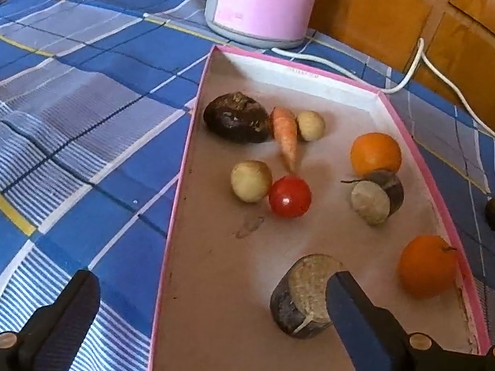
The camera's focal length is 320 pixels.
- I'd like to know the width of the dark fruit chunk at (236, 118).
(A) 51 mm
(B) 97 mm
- A
